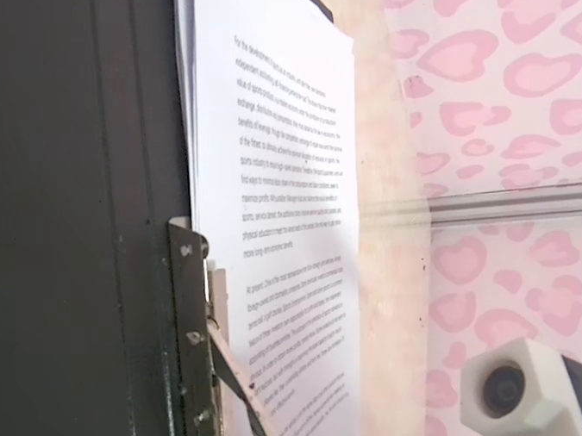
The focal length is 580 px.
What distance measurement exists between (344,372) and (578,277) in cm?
60.2

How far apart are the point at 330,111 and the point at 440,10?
0.310 meters

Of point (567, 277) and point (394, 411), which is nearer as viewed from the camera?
point (394, 411)

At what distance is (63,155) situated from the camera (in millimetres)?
129

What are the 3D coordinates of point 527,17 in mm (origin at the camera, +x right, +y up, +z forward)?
(214, 170, 636)

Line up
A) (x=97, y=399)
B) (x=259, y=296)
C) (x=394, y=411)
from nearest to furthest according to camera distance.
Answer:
(x=97, y=399) < (x=259, y=296) < (x=394, y=411)

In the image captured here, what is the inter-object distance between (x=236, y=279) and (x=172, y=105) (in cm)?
6.6

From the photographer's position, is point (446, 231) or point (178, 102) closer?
point (178, 102)

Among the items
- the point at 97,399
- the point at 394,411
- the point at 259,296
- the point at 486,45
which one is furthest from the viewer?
the point at 486,45

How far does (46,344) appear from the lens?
11.7 cm

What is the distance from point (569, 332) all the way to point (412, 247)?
286mm

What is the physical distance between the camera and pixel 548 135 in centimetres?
79.7

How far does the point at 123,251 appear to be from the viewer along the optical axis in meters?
0.148

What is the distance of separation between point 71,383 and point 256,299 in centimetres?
11.6

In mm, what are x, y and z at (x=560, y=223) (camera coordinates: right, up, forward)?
(365, -17, 902)

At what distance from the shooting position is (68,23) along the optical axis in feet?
0.447

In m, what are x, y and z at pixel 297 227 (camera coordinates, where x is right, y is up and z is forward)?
(0.000, -0.006, 0.294)

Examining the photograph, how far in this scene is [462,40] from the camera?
65.8 centimetres

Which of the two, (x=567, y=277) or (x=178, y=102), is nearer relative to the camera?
(x=178, y=102)

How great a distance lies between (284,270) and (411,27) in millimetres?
439

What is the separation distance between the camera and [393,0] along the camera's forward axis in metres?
0.613

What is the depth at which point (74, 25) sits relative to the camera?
13.9cm

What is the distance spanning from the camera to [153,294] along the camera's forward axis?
0.528 ft
